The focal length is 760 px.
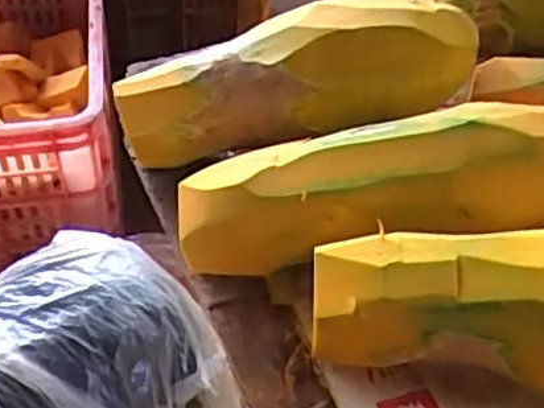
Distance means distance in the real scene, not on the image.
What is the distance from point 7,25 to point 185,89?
1.933 feet

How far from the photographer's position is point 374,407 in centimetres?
50.0

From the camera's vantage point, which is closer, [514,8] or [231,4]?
[514,8]

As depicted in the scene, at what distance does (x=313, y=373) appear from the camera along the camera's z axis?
0.517 meters

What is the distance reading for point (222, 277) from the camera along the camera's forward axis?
56.0cm

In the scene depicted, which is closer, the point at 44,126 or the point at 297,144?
the point at 297,144

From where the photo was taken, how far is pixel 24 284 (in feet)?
1.189

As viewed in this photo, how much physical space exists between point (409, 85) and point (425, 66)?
0.061ft

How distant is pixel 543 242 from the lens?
0.462 meters

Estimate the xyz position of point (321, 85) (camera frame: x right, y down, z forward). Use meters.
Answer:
(0.038, -0.091, 0.578)

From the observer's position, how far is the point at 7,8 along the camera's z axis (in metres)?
1.062

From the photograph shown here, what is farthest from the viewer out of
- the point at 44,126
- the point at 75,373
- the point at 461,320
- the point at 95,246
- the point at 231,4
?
the point at 231,4

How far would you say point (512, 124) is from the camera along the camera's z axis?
51.9 cm

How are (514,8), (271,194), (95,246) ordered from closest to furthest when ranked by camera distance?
(95,246), (271,194), (514,8)

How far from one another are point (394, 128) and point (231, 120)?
0.129m

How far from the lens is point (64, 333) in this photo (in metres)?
0.343

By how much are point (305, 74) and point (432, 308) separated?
0.209 meters

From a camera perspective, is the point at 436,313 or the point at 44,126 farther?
the point at 44,126

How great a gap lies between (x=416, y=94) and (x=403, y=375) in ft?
0.725

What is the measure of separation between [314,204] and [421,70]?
15.0 cm

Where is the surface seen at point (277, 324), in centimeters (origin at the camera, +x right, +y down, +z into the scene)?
(0.4, 8.6, 54.4)

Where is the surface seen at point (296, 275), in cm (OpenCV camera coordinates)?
(1.8, 5.1, 54.6)

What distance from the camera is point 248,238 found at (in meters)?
0.522
